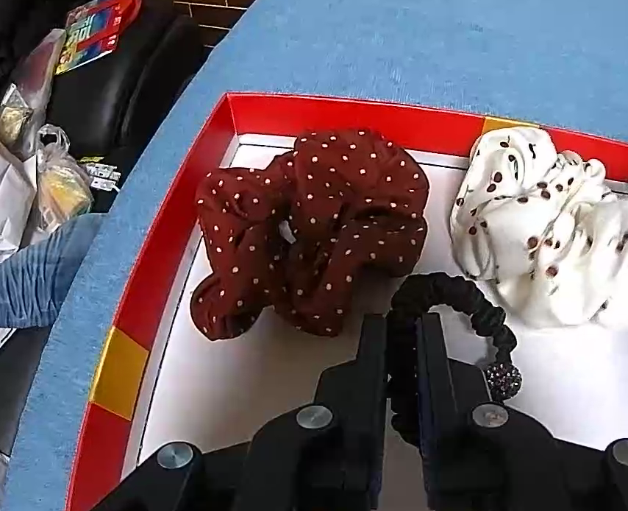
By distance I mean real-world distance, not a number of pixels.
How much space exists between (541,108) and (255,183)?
0.572 feet

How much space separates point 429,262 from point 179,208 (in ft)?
0.31

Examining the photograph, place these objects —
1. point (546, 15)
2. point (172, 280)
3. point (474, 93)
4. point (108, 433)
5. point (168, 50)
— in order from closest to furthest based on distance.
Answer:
point (108, 433) < point (172, 280) < point (474, 93) < point (546, 15) < point (168, 50)

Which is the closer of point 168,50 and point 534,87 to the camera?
point 534,87

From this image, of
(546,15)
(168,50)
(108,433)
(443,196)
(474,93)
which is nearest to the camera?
(108,433)

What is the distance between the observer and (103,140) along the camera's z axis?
0.70m

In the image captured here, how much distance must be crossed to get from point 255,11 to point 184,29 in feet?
1.97

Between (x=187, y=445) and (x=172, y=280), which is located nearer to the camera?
(x=187, y=445)

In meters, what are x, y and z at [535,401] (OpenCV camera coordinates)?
(0.072, 0.051, 0.134)

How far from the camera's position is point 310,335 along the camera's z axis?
0.15m

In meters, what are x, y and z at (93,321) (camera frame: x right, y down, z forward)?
(-0.094, 0.029, 0.174)

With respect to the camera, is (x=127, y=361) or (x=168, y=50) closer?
(x=127, y=361)

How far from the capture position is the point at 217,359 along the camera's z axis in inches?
5.91

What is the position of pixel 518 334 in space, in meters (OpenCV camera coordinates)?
(0.071, 0.029, 0.147)

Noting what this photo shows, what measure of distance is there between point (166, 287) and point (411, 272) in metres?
0.09

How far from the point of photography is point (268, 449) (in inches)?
3.00

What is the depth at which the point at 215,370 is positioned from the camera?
0.486 ft

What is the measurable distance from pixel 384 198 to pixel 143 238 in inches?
4.39

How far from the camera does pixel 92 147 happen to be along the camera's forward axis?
0.71 metres

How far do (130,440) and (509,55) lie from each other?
29.4 centimetres

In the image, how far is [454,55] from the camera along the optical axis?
25.5cm

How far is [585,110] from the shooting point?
224 mm

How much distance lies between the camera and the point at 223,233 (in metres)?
0.15
